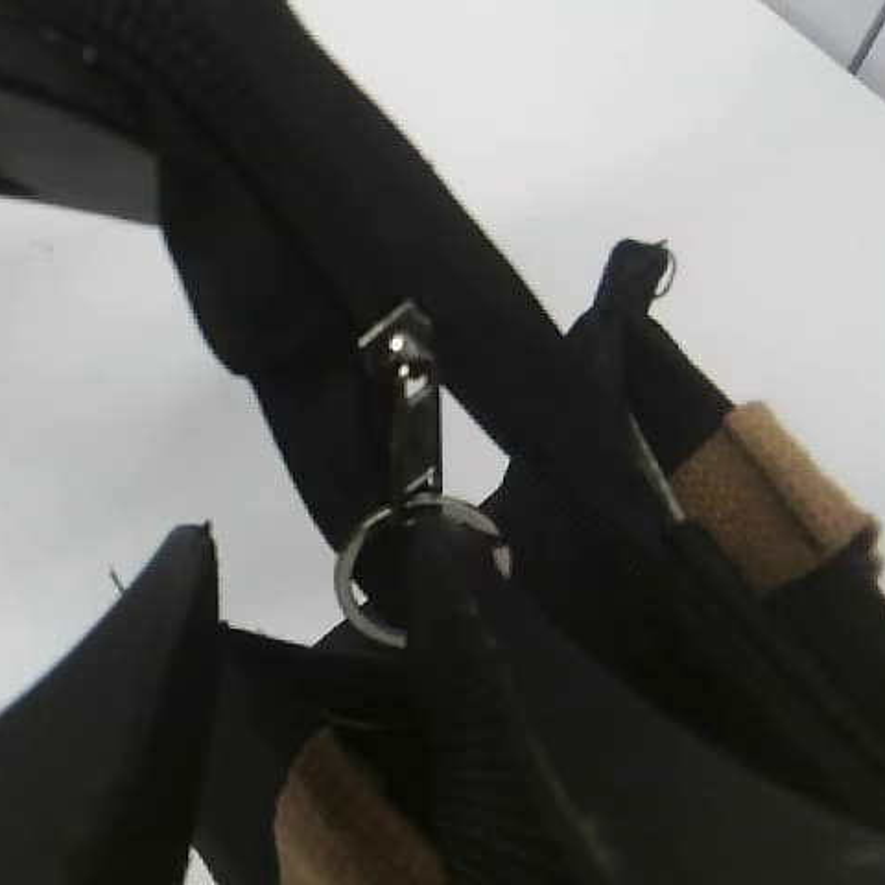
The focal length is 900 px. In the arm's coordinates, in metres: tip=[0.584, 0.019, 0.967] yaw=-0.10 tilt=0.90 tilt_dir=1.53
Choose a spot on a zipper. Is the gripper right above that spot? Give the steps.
Zipper: pixel (415, 415)
Going straight down, the gripper lands at: (348, 764)
Offset right in the image ~ 0.014 m
Offset up in the image ~ 0.015 m
Image right, in the arm's axes = (cos(yaw), sin(yaw)) = (cos(-0.10), sin(-0.10)) = (0.995, -0.100)
Image up, in the arm's axes = (-sin(yaw), cos(yaw)) = (0.100, 0.995)
Move = offset right * image right + offset up * image up = 0.014 * (0.995, -0.100) + 0.015 * (0.100, 0.995) = (0.015, 0.014) m
New position = tip + move = (0.584, 0.019) + (0.015, 0.014) = (0.599, 0.033) m
Distance to move = sqrt(0.015**2 + 0.014**2) = 0.021 m
Lined up (within 0.02 m)? 0.021 >= 0.02, so no
